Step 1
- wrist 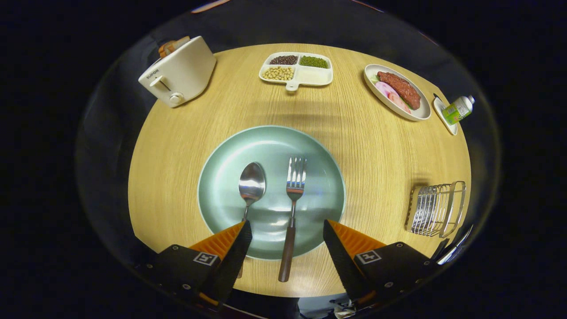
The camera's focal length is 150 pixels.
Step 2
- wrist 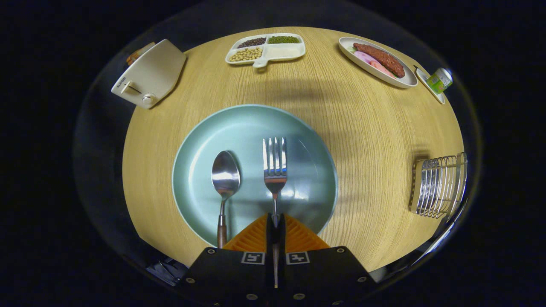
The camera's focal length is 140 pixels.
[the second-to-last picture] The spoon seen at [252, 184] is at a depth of 19.8 cm.
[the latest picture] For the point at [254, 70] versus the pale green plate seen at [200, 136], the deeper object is the point at [254, 70].
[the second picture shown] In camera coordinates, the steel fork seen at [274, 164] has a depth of 15.6 cm.
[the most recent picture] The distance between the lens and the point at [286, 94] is 18.5 cm.
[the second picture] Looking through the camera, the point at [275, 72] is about 19.4 cm away.
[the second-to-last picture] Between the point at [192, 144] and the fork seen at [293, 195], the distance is 21.3 cm.
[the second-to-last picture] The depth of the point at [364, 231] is 18.8 cm.
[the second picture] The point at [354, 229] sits 14.8 cm from the camera.
